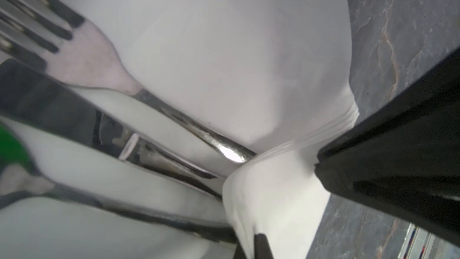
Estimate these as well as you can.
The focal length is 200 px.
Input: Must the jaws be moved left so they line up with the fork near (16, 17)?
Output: yes
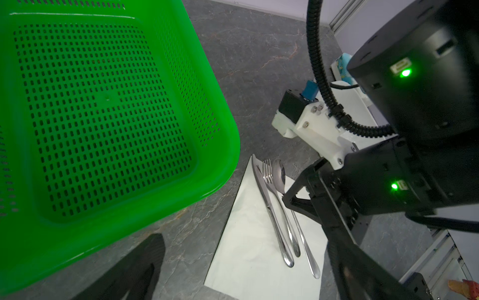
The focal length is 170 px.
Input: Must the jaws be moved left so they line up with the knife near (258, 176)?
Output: no
